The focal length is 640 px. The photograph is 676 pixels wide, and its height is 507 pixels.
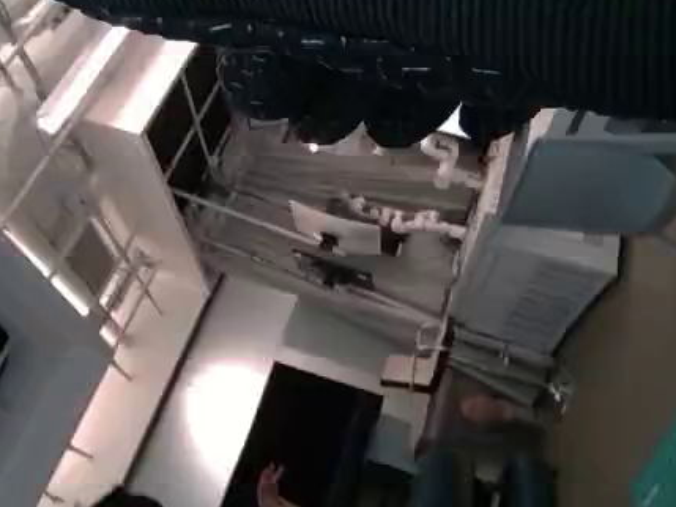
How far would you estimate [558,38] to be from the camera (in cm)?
5.7

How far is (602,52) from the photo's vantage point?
5.6cm

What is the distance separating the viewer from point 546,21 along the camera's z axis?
0.186 ft

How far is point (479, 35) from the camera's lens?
0.197 feet

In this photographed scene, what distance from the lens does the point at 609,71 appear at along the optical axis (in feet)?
0.187

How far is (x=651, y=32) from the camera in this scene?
54 mm

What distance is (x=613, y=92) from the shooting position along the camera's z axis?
0.058 metres

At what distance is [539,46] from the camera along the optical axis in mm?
58

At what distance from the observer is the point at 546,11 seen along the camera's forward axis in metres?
0.056
